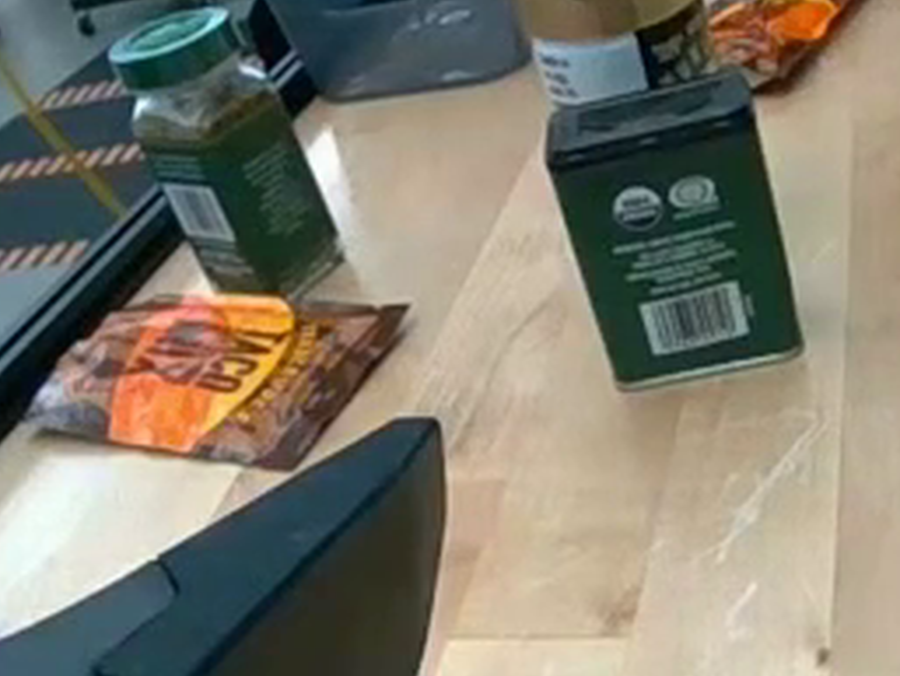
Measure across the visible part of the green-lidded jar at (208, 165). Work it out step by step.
Physical size ~ 5.2 cm
Opposite edges: (161, 186), (293, 129)
Apparent size = sqrt((293 - 161)**2 + (186 - 129)**2) = 144 px
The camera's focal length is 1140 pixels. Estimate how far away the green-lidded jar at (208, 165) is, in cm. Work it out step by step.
Depth = focal length * physical size / apparent size = 1140 * 5.2 / 144 = 41.2 cm
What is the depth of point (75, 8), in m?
4.619
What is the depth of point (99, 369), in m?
0.409
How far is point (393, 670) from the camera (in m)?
0.090
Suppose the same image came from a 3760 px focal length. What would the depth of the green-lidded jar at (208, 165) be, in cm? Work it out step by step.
Depth = focal length * physical size / apparent size = 3760 * 5.2 / 144 = 135.8 cm
